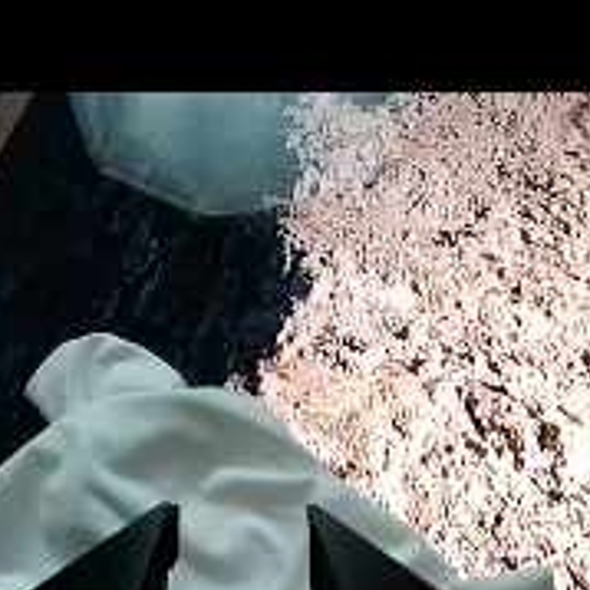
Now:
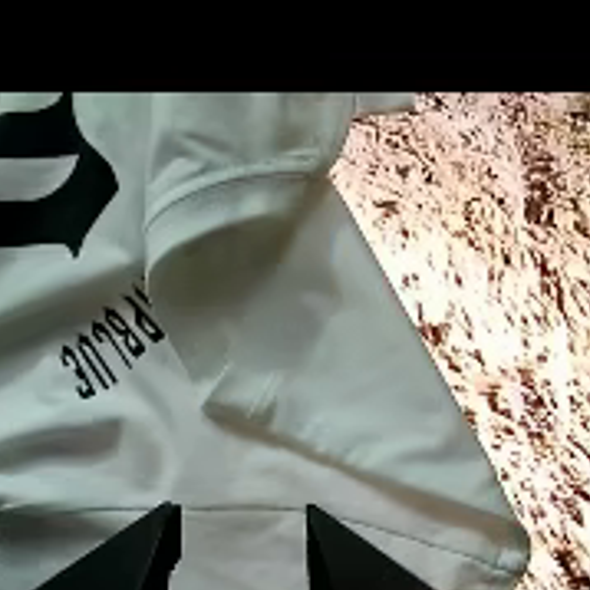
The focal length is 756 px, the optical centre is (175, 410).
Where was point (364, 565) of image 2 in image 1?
on the gripper
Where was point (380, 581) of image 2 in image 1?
on the gripper
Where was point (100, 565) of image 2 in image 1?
on the gripper
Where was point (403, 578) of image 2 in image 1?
on the gripper
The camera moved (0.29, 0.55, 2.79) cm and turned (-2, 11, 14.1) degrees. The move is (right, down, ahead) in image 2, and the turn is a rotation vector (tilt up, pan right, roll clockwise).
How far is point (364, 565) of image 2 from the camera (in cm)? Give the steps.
Match in image 1: it moves with the camera, so can't triangulate
Depth ≈ 13.0 cm
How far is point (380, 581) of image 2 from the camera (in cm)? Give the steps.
Match in image 1: it moves with the camera, so can't triangulate
Depth ≈ 12.3 cm
